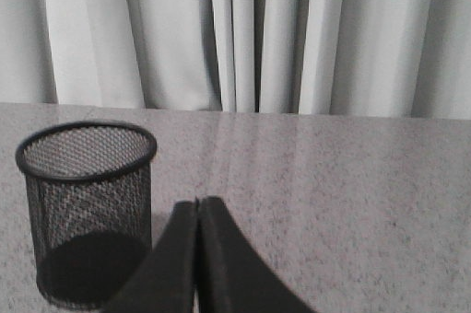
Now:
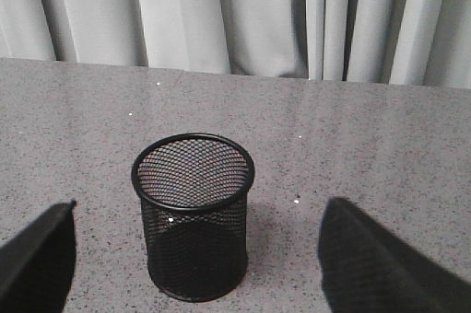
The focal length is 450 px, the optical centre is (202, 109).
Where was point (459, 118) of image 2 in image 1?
[363, 137]
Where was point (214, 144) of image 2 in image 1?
[112, 130]
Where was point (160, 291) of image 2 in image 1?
[49, 303]
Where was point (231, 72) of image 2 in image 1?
[145, 107]
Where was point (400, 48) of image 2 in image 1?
[305, 80]
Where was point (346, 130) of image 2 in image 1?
[258, 149]
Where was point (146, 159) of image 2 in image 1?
[35, 144]
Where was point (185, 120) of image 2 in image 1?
hidden
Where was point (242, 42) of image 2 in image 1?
[157, 79]
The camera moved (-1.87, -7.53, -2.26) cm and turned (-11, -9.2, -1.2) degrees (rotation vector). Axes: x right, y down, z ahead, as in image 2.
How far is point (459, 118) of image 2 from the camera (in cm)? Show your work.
Match in image 1: (363, 137)
Lens distortion: small
Without the rotation = (363, 137) rotated by (11, 9.2, 1.2) degrees = (452, 53)
Shift in y = 53 - 118 = -65 px
Pixels from centre = 53 - 109 = -56 px
Depth = (focal length * move down - pixels from centre * move ahead) / shift = (450 * (-7.53) - (-56) * (-2.26)) / (-65) = (-3388.5 - 126.56) / (-65) = -3515.06 / (-65) = 54.1 cm
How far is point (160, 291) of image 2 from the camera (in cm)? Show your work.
Match in image 1: (49, 303)
Lens distortion: small
Without the rotation = (49, 303) rotated by (11, 9.2, 1.2) degrees = (130, 200)
Shift in y = 200 - 291 = -91 px
Pixels from centre = 200 - 109 = 91 px
Depth = (focal length * move down - pixels from centre * move ahead) / shift = (450 * (-7.53) - 91 * (-2.26)) / (-91) = (-3388.5 - (-205.66)) / (-91) = -3182.84 / (-91) = 35.0 cm
